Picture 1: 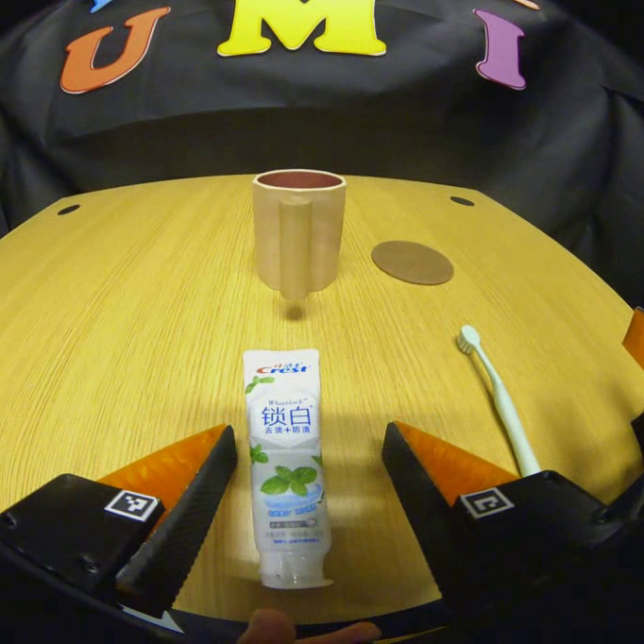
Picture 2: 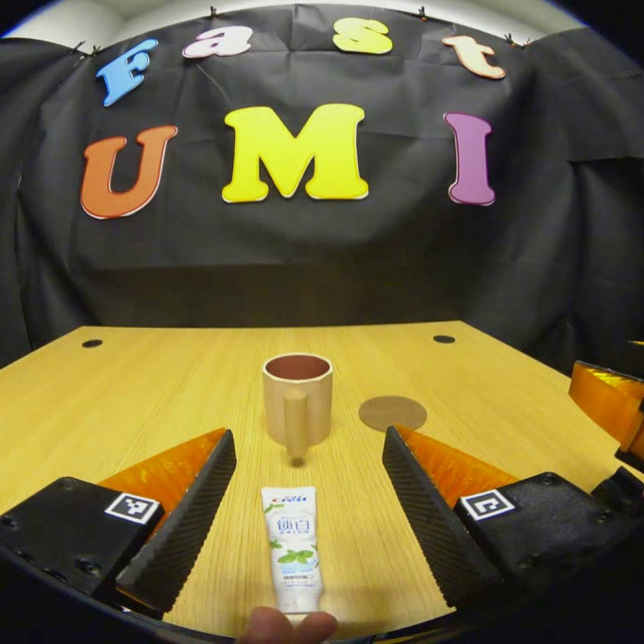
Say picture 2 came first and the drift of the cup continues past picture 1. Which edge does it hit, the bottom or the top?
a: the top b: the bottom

a

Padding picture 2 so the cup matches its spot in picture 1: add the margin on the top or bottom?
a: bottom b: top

a

